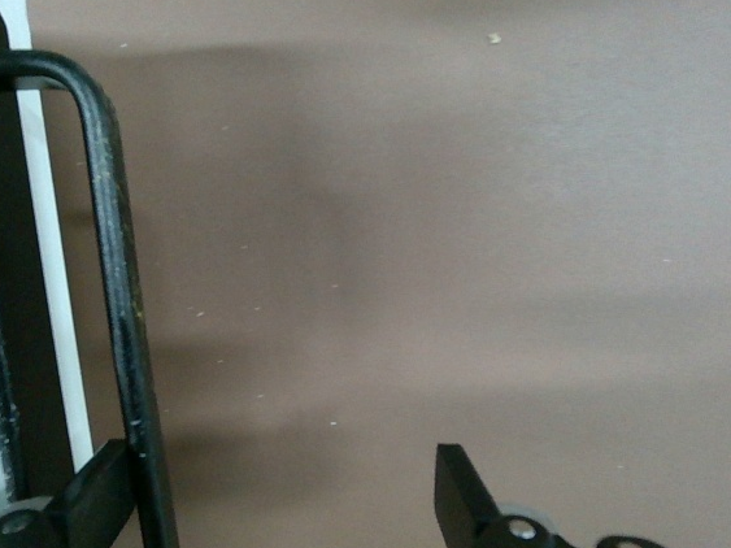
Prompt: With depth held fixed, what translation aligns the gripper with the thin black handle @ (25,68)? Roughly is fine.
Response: 69 millimetres to the left; 122 millimetres up.

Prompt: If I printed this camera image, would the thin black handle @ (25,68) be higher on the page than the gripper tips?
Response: Yes.

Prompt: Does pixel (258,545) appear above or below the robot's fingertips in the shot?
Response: Below.

